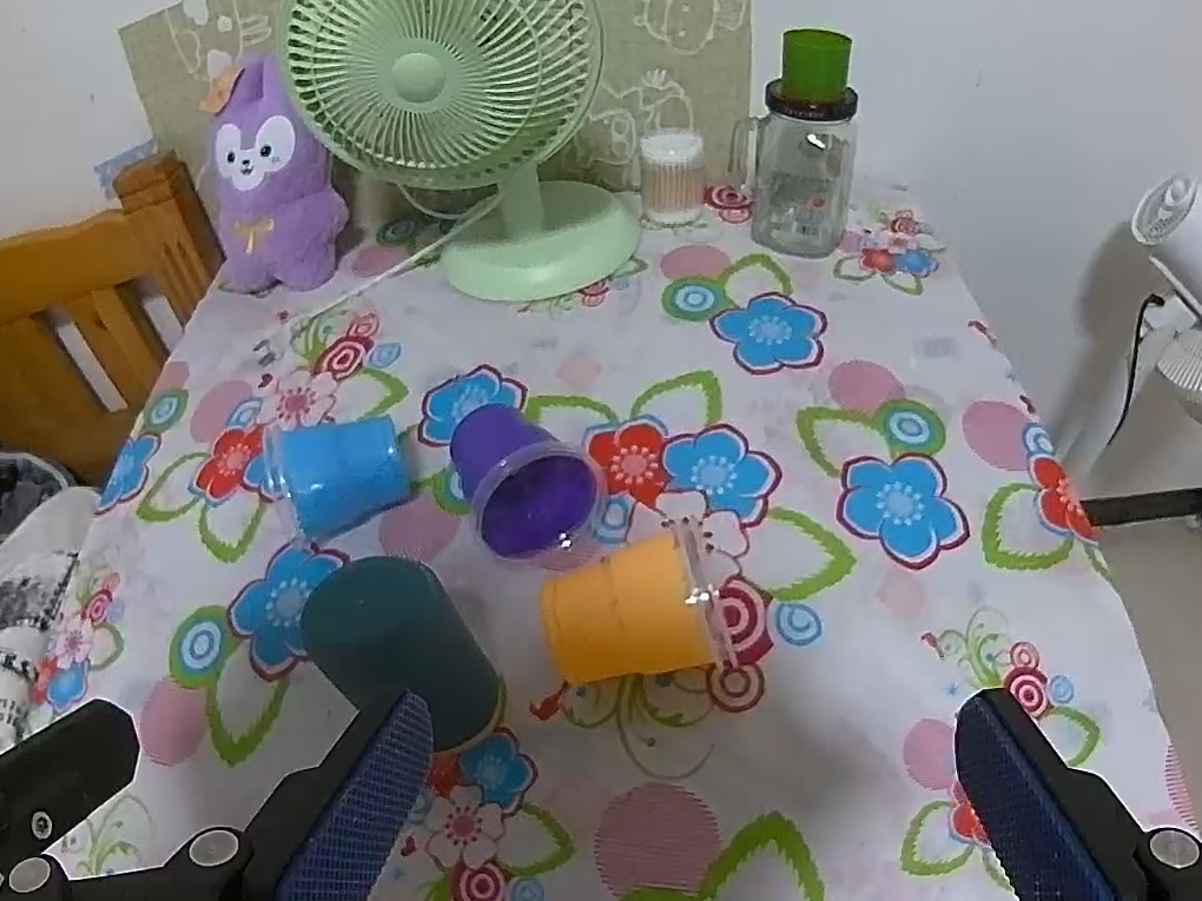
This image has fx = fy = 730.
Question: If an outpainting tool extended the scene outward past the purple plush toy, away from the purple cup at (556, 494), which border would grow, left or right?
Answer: left

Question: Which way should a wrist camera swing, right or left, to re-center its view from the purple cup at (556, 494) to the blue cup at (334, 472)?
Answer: left

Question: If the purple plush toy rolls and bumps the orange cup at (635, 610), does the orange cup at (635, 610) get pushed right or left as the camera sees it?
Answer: right

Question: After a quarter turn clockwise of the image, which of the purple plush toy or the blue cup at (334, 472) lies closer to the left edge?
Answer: the blue cup

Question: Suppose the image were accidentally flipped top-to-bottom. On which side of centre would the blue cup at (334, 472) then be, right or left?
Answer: left

